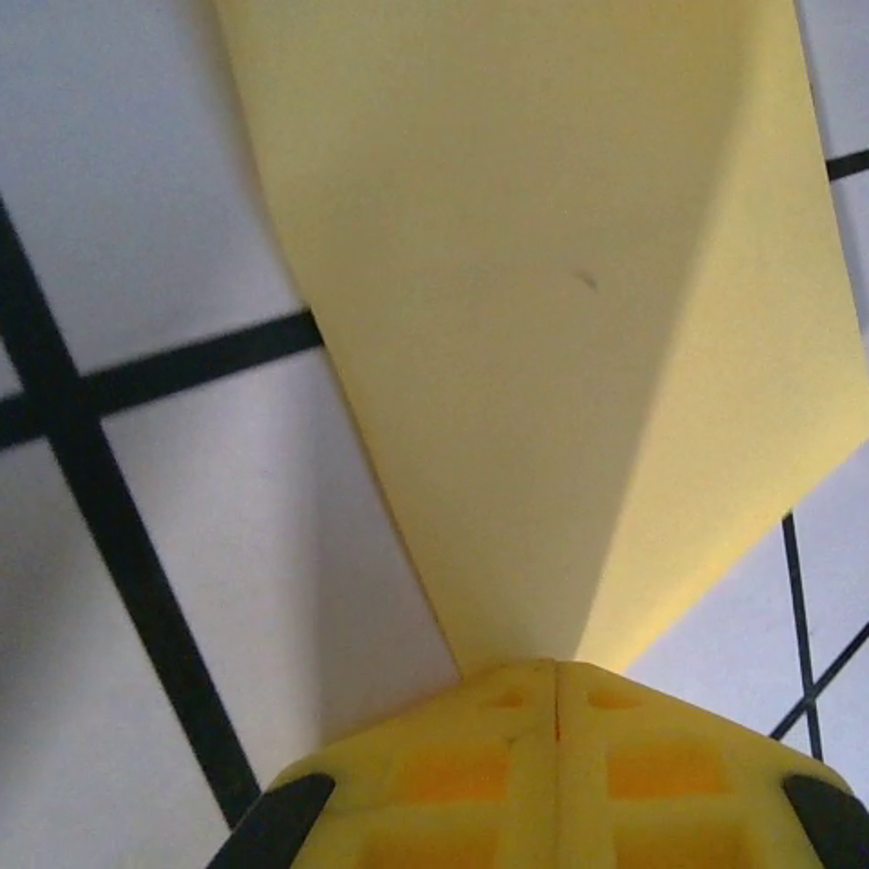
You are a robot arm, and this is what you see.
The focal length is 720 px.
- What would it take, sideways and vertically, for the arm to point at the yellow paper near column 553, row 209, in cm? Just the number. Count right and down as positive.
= 0.1, -5.8
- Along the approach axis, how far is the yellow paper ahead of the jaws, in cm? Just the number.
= 2.4
